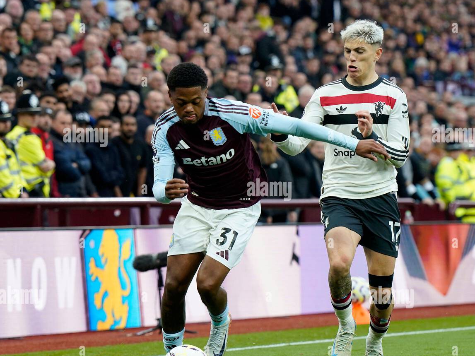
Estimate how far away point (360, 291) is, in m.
12.258
